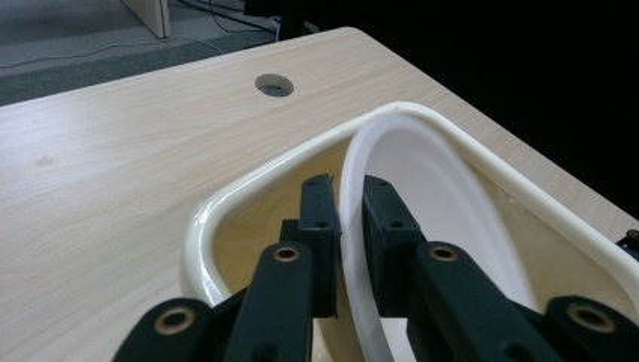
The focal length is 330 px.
Q: How far back from the lens is the spot at [94, 153] in m? No need to be exact. Format: JSON
A: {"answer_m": 0.29}
Q: Which of the spot at [86, 275] and the spot at [32, 74] is the camera farther from? Format: JSON
A: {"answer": "spot at [32, 74]"}
Q: the spot at [27, 341] or the spot at [264, 272] nearer to camera
Format: JSON
A: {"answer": "spot at [264, 272]"}
Q: Could you estimate how far the spot at [452, 236] is from the camera in m? No need to be exact. Format: JSON
A: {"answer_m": 0.19}
Q: What is the distance between the camera and the spot at [305, 300] in m? No need to be exact. Format: JSON
A: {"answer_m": 0.06}
Q: Give an estimate of the distance between the spot at [94, 153] and the spot at [305, 300]. (Unit: m) No need to be exact. Format: JSON
A: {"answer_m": 0.31}
Q: How far does the spot at [27, 341] sit from the spot at [264, 272] in m? No need to be exact. Format: JSON
A: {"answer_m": 0.23}
Q: How long would a straight line from the spot at [452, 236] to the spot at [32, 74] be in m? No need to be exact. Format: JSON
A: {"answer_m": 1.57}
